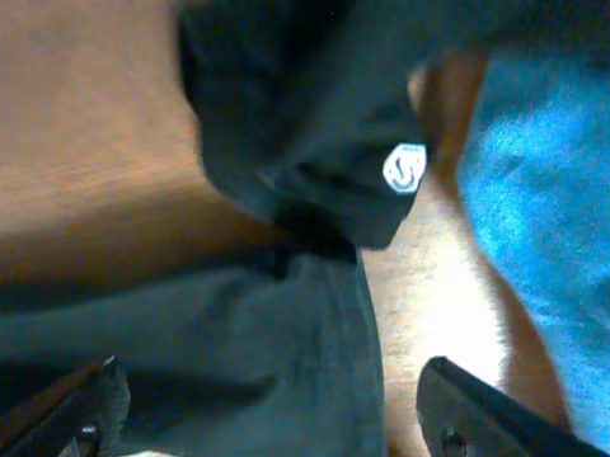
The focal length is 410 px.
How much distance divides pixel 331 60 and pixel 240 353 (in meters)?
0.137

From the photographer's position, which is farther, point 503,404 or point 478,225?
point 478,225

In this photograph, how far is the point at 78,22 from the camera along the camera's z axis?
0.546 feet

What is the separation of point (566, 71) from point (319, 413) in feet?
0.555

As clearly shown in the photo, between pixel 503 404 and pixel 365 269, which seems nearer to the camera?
pixel 503 404

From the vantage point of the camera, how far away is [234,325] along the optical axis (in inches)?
7.57

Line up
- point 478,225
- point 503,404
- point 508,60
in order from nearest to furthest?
point 503,404 < point 508,60 < point 478,225

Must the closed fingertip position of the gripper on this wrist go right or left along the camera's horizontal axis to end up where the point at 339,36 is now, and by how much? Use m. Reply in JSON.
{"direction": "right", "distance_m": 0.018}

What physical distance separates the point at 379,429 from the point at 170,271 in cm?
12.9

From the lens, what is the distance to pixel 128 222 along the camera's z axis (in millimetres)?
194

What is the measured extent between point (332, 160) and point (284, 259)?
0.168ft

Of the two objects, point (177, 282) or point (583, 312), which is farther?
point (177, 282)

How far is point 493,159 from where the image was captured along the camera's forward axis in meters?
0.144

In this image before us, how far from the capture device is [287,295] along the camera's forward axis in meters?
0.184

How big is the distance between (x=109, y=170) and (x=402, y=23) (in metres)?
0.142

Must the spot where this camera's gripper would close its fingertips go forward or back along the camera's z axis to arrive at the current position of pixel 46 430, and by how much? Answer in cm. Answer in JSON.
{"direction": "back", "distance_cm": 3.3}

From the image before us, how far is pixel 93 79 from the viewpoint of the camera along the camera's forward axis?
0.173 metres

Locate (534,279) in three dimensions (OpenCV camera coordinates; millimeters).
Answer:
(81, 18, 152)

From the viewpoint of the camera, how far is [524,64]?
13.2cm

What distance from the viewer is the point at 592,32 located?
0.114 m

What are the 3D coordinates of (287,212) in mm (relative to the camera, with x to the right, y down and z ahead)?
(-8, -7, 176)

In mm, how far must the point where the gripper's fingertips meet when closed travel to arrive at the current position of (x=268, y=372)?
107

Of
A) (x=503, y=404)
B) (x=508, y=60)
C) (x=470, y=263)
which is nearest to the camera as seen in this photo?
(x=503, y=404)

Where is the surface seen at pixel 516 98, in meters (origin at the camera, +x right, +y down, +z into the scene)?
(0.067, -0.041, 0.136)

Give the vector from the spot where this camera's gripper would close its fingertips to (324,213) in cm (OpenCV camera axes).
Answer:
(1.6, -4.1, 7.7)

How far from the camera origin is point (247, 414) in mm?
199

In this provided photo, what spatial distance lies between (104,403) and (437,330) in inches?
6.01
